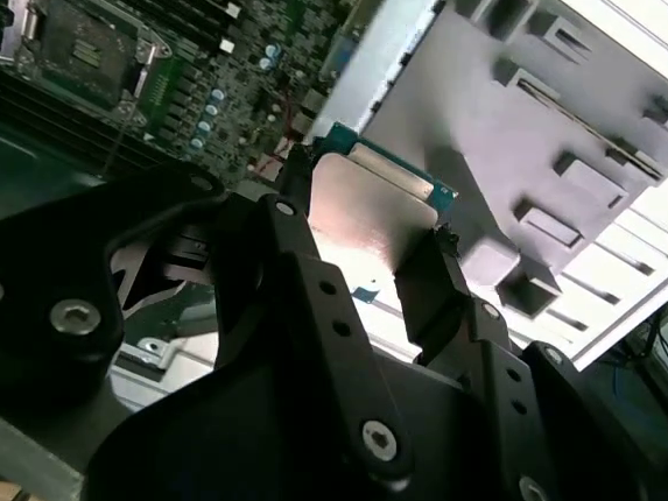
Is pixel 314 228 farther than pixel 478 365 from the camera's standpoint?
Yes

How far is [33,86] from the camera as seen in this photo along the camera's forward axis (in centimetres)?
32.7

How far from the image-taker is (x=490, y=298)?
44.1 centimetres

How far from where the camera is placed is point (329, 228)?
0.486ft

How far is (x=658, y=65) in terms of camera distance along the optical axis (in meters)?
0.325

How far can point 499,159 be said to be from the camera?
1.183ft

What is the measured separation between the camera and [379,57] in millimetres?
171

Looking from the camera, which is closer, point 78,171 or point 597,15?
point 597,15

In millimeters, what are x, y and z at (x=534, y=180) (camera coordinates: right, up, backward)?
(160, 56, -369)

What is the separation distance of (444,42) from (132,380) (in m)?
0.298

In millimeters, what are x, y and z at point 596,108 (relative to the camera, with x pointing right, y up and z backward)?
(192, 104, -337)

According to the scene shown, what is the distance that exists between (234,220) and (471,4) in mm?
263

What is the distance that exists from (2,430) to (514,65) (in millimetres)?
345

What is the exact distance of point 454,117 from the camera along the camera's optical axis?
34.5 cm

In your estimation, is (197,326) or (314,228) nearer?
(314,228)

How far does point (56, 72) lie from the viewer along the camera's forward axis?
322 mm

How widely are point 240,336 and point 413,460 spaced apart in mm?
44
